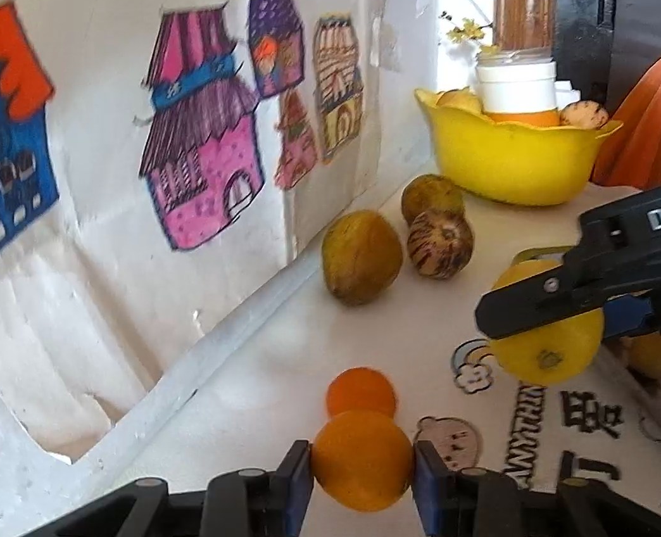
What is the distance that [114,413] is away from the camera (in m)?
0.156

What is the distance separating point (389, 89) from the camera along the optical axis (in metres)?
0.431

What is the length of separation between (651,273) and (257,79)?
201mm

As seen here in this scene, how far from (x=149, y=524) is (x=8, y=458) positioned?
0.112 meters

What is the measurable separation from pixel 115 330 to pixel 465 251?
0.777ft

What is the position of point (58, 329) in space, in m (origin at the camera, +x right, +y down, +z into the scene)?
(-0.098, 0.018, 0.147)

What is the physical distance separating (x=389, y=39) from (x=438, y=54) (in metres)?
0.139

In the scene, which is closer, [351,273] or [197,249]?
[197,249]

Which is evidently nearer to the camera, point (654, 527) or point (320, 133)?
point (654, 527)

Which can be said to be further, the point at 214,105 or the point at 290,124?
the point at 290,124

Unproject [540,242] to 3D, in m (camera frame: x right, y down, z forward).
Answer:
(0.184, -0.028, 0.388)

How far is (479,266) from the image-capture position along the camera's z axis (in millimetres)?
351

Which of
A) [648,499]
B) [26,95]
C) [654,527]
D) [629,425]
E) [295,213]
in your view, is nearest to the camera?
[654,527]

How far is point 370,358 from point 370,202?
198 millimetres

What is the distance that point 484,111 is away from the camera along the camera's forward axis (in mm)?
453

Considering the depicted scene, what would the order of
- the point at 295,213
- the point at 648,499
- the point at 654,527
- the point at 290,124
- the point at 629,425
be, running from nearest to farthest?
the point at 654,527 < the point at 648,499 < the point at 629,425 < the point at 290,124 < the point at 295,213

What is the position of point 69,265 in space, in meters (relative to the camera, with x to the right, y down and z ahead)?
(-0.096, -0.004, 0.155)

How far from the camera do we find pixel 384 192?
453 mm

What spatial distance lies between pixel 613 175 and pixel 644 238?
755mm

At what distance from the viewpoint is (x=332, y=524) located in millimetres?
168

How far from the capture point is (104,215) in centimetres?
16.8

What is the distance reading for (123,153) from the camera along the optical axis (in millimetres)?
170

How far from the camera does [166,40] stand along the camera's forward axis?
0.173 m
